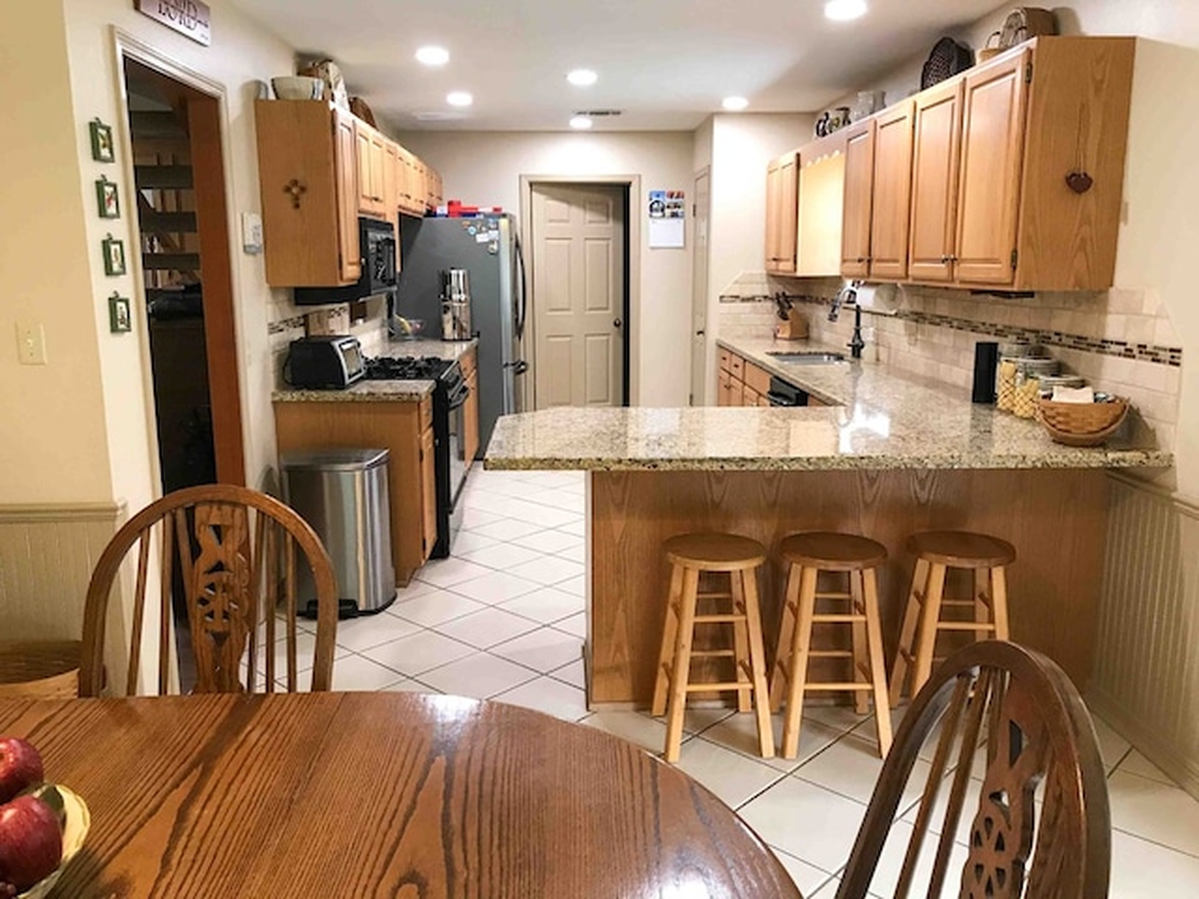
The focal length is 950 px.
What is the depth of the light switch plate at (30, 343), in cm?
253.9
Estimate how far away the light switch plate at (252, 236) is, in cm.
376.6
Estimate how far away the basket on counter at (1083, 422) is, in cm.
269.1
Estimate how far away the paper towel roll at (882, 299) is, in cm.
487.9
